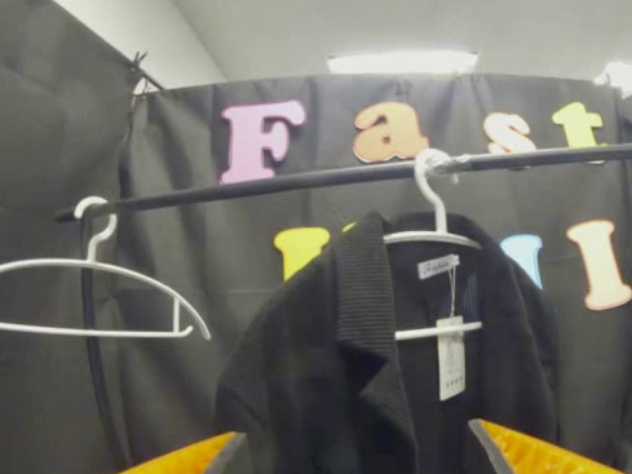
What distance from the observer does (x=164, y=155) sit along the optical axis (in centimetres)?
136.8

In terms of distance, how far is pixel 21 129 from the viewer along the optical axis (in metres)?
0.867

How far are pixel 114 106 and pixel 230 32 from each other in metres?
1.413

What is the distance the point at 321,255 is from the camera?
0.327 meters

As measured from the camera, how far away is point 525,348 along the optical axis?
1.215 feet

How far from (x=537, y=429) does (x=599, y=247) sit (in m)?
0.866

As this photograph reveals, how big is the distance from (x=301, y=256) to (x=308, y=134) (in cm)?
45.9

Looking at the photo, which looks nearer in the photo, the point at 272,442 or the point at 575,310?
the point at 272,442

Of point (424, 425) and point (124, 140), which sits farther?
point (124, 140)

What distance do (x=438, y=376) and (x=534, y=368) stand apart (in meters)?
0.101

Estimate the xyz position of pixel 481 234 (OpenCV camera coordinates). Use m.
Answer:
(0.173, -0.002, 0.409)

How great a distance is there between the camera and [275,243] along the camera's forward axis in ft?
4.007

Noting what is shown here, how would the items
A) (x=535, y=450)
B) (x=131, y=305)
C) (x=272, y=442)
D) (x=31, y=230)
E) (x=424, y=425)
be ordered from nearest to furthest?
1. (x=535, y=450)
2. (x=272, y=442)
3. (x=424, y=425)
4. (x=31, y=230)
5. (x=131, y=305)

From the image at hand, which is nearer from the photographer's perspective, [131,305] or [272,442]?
[272,442]

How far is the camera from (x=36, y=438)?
0.772m

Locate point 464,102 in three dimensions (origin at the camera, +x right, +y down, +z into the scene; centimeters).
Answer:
(49.9, -51.9, 127.0)

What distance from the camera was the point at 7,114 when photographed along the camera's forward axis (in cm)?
81.0

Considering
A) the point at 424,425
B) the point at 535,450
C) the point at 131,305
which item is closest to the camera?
the point at 535,450

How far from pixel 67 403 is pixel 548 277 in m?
1.381

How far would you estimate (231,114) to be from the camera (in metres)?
1.367

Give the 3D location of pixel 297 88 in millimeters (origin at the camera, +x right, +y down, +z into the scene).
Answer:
(-71, -595, 1378)

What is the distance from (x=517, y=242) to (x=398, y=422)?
94.0 centimetres

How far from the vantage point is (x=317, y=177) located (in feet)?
1.472
